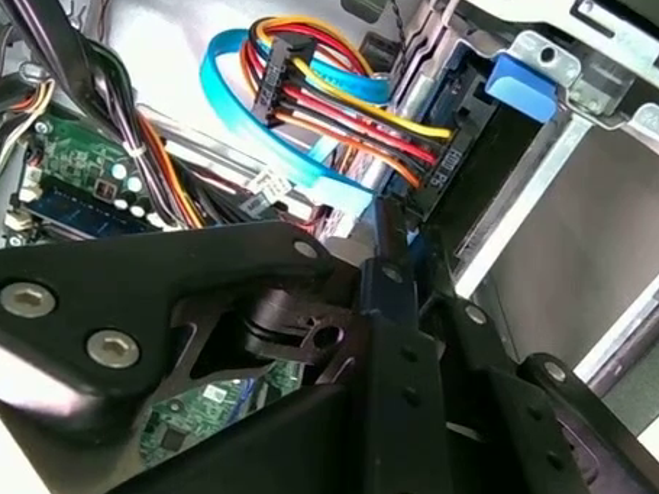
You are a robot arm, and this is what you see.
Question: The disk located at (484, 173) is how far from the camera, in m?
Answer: 0.153 m

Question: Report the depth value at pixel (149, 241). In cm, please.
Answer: 9.3 cm

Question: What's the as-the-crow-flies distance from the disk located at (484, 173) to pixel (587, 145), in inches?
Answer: 5.5 in

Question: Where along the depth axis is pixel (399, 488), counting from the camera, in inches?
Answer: 2.5 in

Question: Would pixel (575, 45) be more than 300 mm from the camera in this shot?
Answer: No

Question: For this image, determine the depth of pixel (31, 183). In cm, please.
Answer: 30.6 cm

